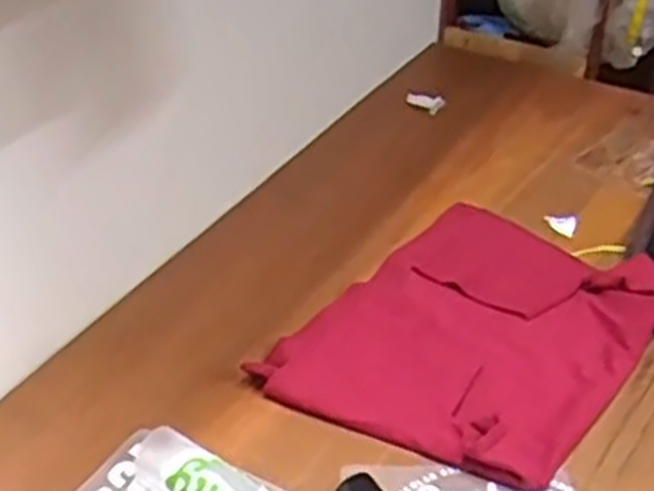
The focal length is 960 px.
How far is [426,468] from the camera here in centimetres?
104.7

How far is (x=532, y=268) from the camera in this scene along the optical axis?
1348 mm

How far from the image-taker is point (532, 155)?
1.581 metres

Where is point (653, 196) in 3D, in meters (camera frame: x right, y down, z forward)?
(0.523, -0.078, 1.543)

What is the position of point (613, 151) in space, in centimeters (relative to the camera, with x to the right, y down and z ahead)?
(48.0, -15.6, 161.6)

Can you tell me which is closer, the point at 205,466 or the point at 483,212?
the point at 205,466

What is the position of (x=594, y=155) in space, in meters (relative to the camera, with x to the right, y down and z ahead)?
(0.454, -0.151, 1.638)

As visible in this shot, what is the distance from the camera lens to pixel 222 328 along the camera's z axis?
49.32 inches

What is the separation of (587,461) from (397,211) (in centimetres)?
54.0

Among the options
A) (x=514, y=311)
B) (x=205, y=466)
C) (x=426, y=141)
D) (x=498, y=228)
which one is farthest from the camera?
(x=426, y=141)

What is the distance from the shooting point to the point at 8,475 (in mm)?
1033

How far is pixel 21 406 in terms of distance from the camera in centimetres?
107.7

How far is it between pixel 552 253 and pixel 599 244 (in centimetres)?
7.0

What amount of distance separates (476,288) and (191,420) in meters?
0.428

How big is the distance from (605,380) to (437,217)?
416 mm

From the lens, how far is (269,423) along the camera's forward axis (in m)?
1.095

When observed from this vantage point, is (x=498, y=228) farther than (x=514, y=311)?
Yes

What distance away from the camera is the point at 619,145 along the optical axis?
1.645 m

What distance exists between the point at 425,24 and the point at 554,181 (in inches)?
18.60

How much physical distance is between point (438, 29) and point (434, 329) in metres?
0.862

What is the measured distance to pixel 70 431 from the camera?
1.073 meters

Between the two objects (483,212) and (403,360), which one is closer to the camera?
(403,360)

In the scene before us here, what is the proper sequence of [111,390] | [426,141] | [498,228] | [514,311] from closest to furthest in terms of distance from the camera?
1. [111,390]
2. [514,311]
3. [498,228]
4. [426,141]
